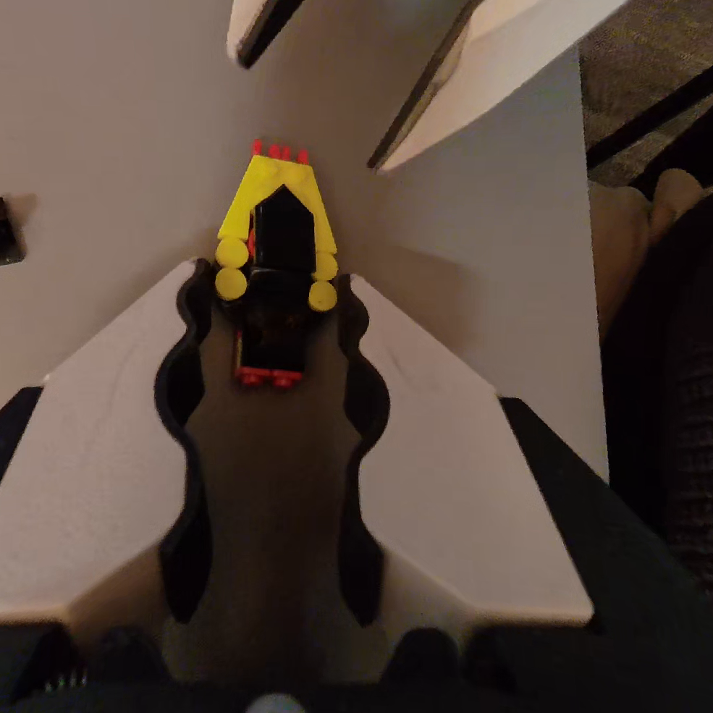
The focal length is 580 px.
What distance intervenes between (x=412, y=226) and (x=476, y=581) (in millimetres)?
129

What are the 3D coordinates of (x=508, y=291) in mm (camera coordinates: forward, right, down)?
(191, 46, -21)

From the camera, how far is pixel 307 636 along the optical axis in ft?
0.467

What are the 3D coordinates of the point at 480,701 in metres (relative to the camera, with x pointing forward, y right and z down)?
(0.055, 0.010, 0.031)

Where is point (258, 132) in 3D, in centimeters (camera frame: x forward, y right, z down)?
(16.4, -3.0, -6.5)

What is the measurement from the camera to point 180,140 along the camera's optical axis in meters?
0.154

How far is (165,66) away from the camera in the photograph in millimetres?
156

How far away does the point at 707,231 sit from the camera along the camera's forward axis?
9.82 inches

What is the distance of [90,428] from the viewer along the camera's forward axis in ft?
0.272

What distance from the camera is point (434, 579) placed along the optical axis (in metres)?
0.069

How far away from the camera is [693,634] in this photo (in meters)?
0.068

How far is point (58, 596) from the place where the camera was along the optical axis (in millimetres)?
62

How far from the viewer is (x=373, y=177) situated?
178 mm
